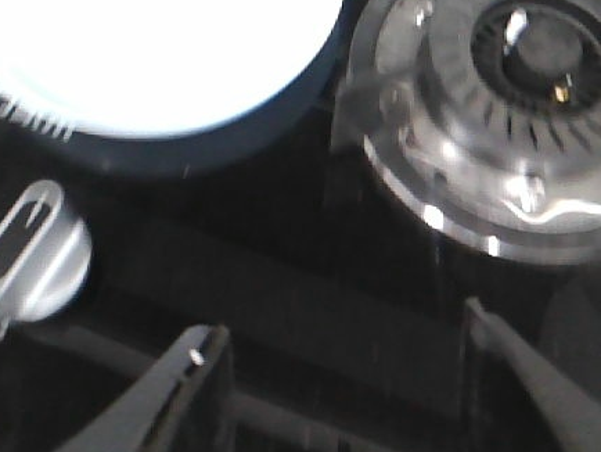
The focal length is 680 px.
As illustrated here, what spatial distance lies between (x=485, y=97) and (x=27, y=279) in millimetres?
203

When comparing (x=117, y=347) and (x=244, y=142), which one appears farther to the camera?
(x=244, y=142)

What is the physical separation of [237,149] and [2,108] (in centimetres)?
11.0

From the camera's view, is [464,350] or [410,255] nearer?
[464,350]

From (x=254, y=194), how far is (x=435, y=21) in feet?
0.385

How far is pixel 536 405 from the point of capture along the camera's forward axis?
8.3 centimetres

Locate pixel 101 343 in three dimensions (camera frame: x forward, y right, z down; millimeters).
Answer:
(285, -80, 47)

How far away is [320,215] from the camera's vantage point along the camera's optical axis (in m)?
0.308

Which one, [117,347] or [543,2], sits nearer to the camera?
[117,347]

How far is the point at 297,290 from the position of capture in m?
0.295

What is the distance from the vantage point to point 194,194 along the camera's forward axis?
1.017 feet

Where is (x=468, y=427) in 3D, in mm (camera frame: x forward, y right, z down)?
(100, 24, 29)

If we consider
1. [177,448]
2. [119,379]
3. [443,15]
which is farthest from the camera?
[443,15]

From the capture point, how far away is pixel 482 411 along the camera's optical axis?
95 mm

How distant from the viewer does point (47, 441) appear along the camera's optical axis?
0.890 feet

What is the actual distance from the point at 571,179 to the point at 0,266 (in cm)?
23.8

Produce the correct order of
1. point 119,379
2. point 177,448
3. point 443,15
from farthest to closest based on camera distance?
1. point 443,15
2. point 119,379
3. point 177,448

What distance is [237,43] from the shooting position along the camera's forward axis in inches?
13.36

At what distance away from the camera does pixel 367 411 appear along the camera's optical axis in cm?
27.8

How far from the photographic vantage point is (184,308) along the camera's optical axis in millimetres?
291

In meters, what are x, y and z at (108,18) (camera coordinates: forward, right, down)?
(0.342, -0.096, -0.104)

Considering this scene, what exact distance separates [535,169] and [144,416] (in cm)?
24.5

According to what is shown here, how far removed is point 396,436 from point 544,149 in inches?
5.28
